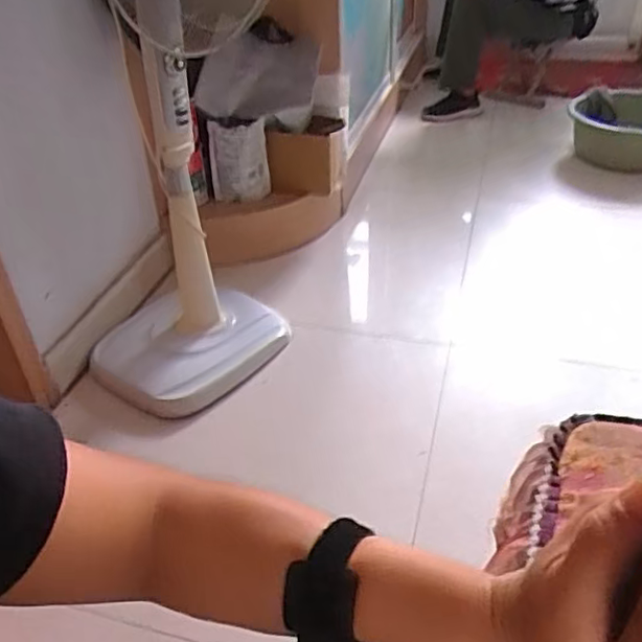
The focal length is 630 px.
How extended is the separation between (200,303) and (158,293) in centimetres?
11.3

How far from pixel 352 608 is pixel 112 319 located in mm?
1157

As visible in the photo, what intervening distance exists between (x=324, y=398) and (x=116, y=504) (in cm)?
102.7

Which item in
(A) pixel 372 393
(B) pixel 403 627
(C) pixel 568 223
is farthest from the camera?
(C) pixel 568 223

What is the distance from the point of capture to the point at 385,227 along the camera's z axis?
1938 mm

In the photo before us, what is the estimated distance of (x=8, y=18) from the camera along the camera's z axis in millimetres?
986

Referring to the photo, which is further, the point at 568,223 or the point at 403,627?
the point at 568,223

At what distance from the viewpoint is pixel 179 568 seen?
0.324 meters

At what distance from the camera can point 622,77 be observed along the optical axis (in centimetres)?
252.2

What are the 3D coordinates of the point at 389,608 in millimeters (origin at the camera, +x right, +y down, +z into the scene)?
(32, 135, 296)

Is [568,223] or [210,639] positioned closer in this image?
[210,639]

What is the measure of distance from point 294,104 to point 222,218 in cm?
34.9

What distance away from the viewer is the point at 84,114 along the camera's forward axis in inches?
48.39

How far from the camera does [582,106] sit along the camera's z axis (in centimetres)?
215.2

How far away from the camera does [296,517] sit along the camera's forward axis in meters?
0.329

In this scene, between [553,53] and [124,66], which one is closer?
[124,66]

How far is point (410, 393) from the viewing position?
1330mm

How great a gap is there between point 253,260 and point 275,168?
0.829 feet

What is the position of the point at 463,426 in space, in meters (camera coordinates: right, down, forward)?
(0.288, 0.212, 1.283)

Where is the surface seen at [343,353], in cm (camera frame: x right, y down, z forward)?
(5.1, 7.6, 146.1)

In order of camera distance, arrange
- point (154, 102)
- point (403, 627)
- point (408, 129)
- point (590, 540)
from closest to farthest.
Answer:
point (590, 540), point (403, 627), point (154, 102), point (408, 129)

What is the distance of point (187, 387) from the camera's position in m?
1.265

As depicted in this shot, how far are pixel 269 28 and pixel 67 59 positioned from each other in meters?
0.517
